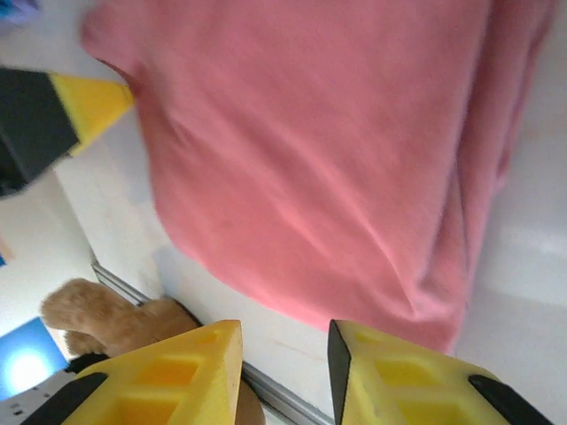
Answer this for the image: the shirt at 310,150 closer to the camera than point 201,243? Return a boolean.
True
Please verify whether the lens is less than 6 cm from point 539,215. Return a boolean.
False
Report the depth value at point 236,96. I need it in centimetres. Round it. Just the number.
17
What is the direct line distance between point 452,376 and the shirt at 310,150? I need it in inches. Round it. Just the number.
4
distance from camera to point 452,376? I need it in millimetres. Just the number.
62
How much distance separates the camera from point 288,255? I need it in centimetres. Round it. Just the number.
20
